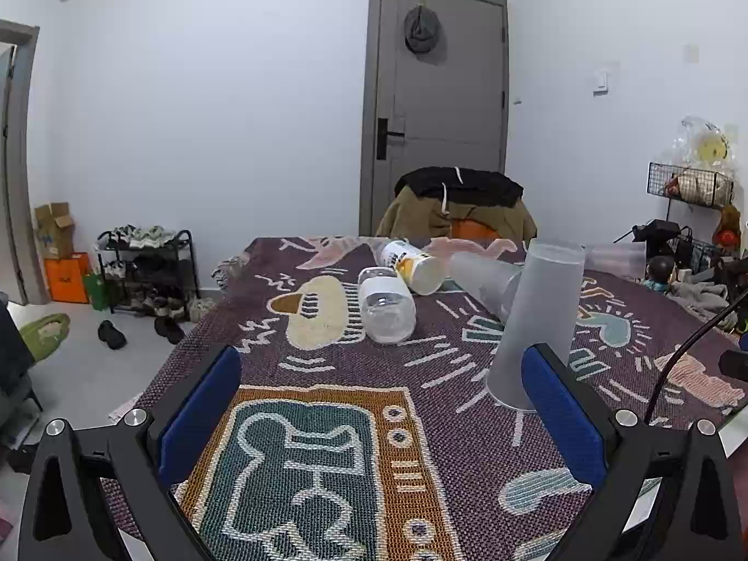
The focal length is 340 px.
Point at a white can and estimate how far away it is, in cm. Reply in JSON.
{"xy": [423, 272], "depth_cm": 50.5}
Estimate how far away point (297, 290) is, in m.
0.513
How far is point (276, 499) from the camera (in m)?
0.171
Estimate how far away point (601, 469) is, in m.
0.052
